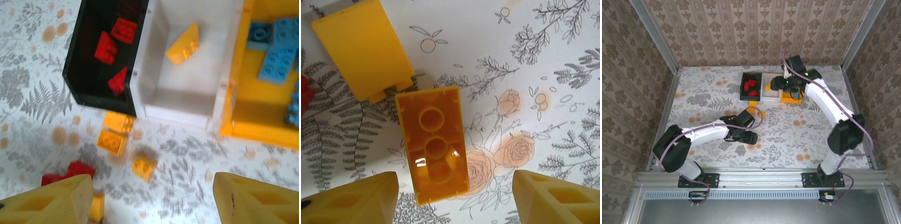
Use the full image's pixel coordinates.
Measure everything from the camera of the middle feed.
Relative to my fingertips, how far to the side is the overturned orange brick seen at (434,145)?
1.1 centimetres left.
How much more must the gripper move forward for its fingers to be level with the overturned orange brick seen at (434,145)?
Approximately 1.3 centimetres.
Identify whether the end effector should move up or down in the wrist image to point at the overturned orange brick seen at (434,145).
Up.
